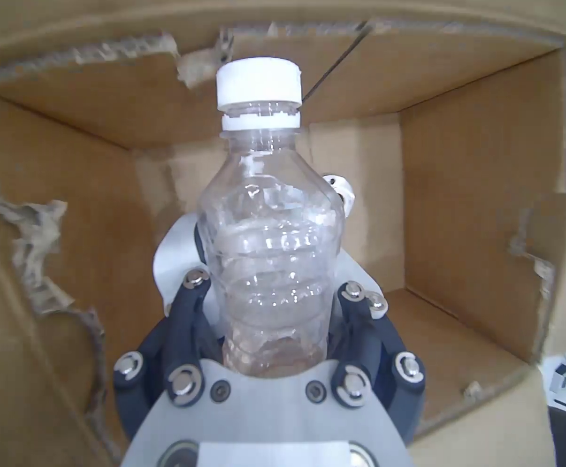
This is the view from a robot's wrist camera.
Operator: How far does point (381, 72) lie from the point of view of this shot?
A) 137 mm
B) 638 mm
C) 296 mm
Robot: A)
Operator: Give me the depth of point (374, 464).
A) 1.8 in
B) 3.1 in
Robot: A)
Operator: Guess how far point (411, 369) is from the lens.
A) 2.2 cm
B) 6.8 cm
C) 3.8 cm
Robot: B)
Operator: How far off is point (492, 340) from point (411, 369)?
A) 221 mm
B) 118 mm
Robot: A)
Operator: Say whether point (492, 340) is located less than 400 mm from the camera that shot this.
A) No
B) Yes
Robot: B)
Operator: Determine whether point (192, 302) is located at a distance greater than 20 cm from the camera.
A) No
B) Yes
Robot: A)
